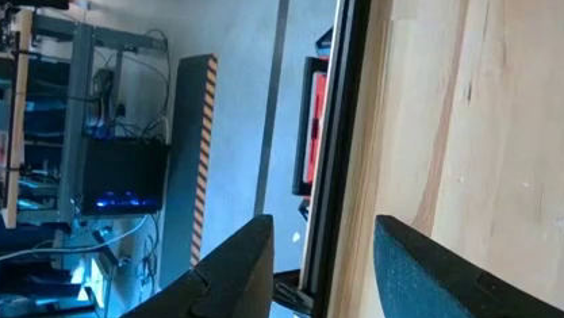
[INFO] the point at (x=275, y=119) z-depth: 6.6 feet
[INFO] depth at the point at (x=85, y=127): 9.2 feet
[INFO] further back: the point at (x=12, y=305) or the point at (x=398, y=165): the point at (x=12, y=305)
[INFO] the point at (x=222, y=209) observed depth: 7.7 feet
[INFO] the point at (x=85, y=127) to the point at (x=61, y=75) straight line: 1.2 feet
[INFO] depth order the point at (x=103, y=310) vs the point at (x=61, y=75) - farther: the point at (x=103, y=310)
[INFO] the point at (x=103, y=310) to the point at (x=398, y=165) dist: 12.4 feet
